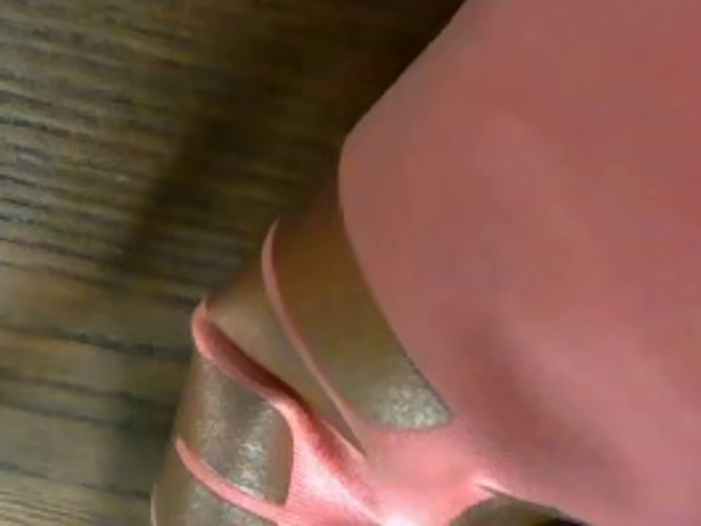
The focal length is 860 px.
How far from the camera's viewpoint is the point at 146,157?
0.09 meters

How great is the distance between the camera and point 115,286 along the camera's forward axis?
0.297 ft

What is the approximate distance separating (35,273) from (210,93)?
2.8 centimetres

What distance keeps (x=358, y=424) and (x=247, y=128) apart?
3.0cm

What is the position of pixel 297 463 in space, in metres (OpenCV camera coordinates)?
(-0.005, 0.019, 0.083)

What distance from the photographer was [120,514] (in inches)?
4.12

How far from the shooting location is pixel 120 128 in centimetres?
8.3

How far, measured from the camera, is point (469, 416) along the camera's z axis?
0.08 metres

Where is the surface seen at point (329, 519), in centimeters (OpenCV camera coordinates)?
(-0.2, 2.5, 8.5)

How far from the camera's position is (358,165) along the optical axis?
8.1 centimetres

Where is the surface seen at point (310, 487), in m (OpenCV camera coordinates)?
(-0.004, 0.022, 0.084)

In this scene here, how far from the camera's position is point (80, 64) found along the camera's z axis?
80mm

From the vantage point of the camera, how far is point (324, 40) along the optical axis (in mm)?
80

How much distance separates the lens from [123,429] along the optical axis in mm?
99
